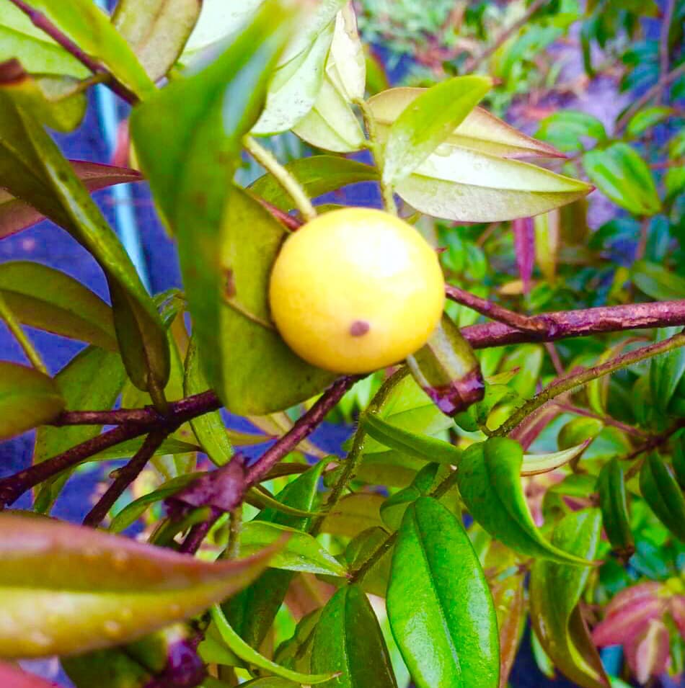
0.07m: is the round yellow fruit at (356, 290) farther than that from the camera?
yes

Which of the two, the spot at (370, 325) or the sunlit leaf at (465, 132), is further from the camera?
the sunlit leaf at (465, 132)

